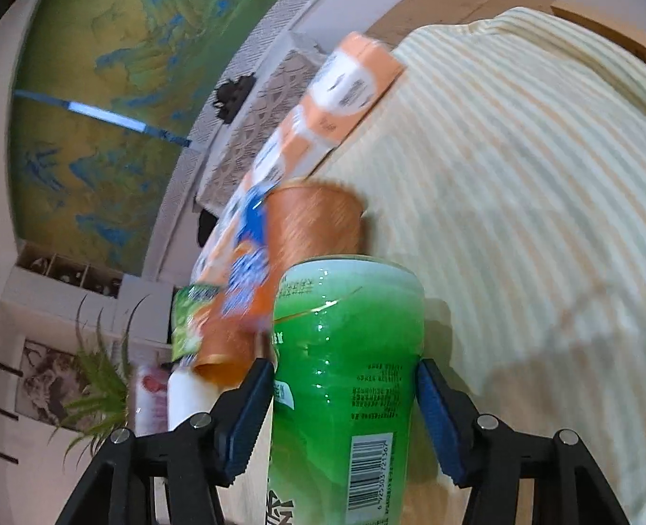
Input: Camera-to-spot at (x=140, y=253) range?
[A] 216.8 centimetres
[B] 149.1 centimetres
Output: A
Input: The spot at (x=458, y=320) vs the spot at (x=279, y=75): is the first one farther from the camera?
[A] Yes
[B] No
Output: B
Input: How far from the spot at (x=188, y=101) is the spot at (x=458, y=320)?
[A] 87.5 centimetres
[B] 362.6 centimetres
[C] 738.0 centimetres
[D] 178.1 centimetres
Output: D
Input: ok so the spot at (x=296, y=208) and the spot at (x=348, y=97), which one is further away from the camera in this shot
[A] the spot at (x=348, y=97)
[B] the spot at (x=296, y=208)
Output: A
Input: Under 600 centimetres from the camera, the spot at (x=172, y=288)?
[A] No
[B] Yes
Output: B
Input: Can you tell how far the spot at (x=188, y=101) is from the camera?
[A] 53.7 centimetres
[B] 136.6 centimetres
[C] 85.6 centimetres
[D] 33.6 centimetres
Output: B
